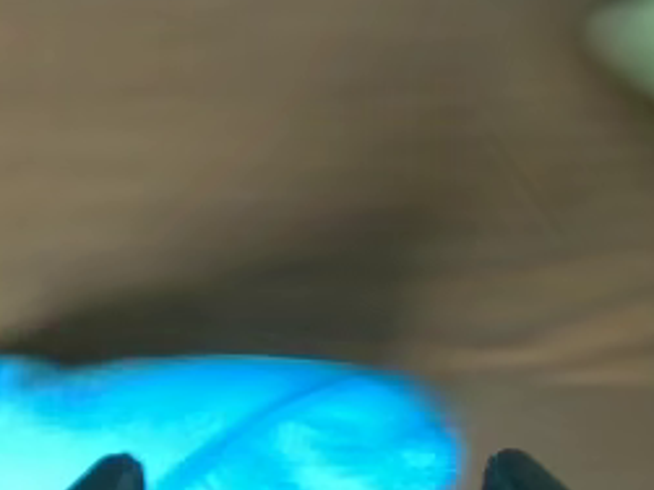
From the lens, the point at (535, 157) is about 39.7 cm away.
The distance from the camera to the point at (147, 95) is 40.6 cm.
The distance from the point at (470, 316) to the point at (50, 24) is 24.9 cm.
